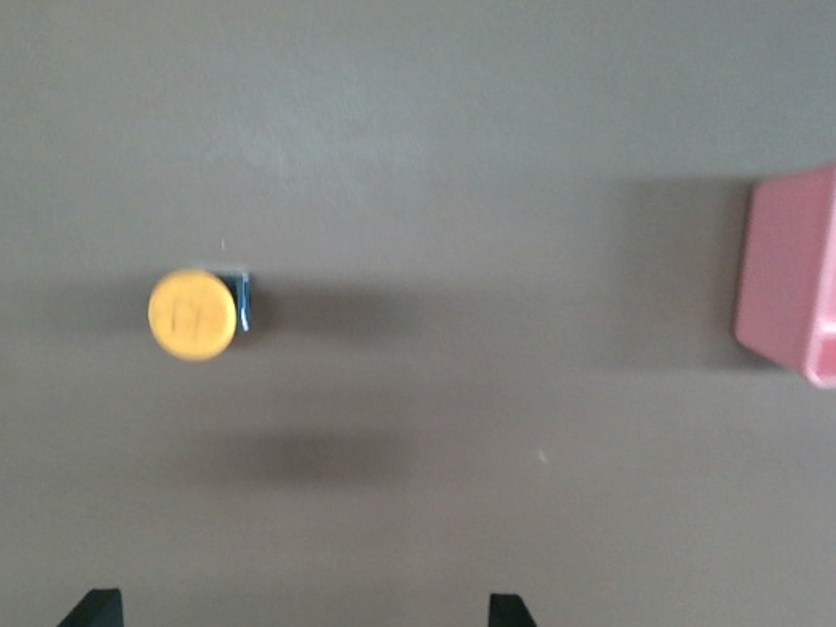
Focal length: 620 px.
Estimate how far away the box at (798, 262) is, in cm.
31.3
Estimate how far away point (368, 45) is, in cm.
32.3
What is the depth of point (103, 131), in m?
0.327
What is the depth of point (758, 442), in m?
0.391
